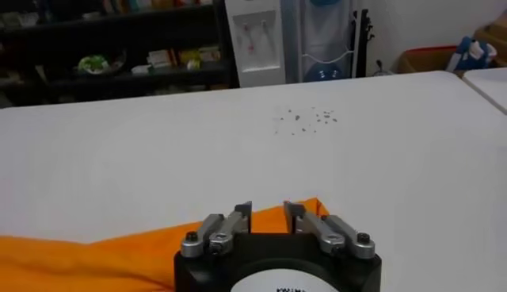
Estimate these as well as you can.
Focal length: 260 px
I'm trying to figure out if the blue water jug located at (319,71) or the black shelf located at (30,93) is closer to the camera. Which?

blue water jug

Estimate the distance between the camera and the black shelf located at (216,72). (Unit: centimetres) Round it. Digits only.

174

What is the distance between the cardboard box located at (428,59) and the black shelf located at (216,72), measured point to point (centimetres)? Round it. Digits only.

143

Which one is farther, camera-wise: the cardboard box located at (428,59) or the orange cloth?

cardboard box

